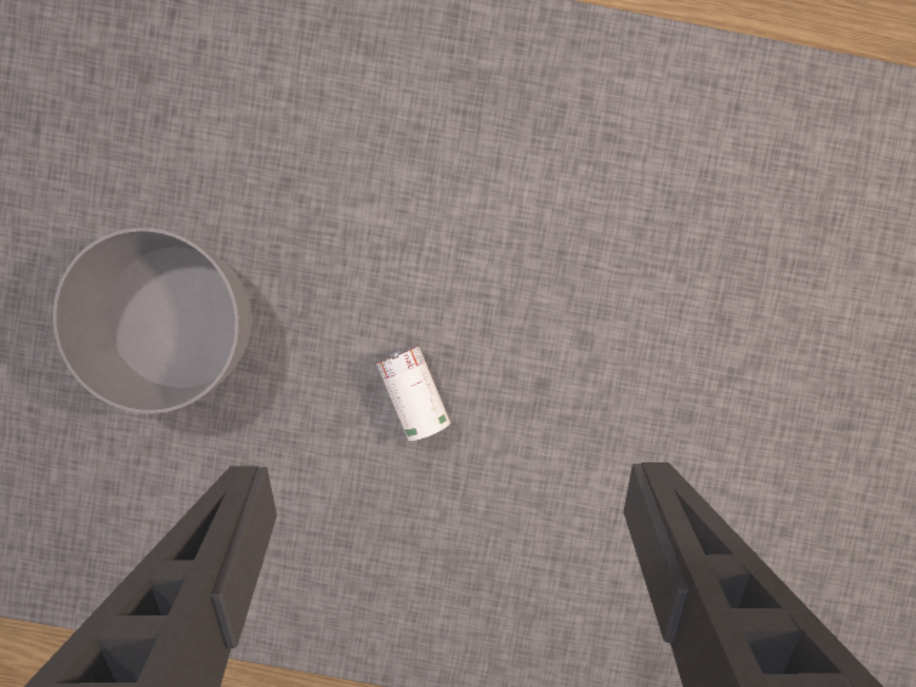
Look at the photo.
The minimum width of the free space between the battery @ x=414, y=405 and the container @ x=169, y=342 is 0.09 metres.
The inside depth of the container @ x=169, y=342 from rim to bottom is 0.05 metres.
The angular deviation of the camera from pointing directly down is 5°.
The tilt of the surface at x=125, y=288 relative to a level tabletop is 0°.
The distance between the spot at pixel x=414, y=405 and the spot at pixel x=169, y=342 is 0.19 metres.
